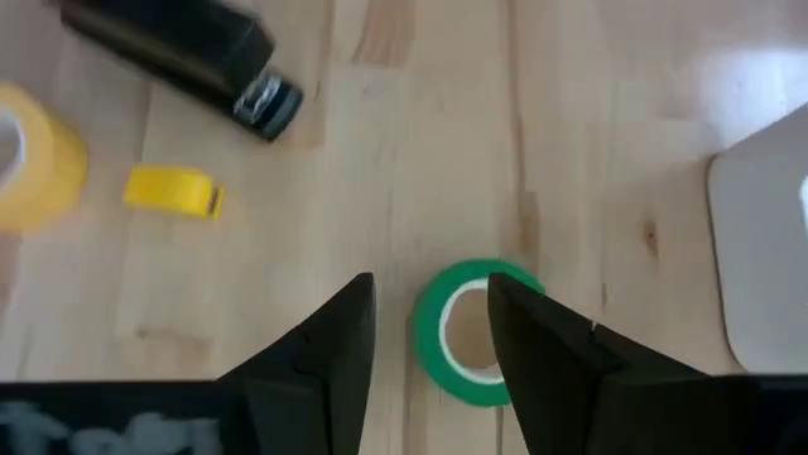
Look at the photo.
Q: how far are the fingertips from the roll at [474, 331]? 8 cm
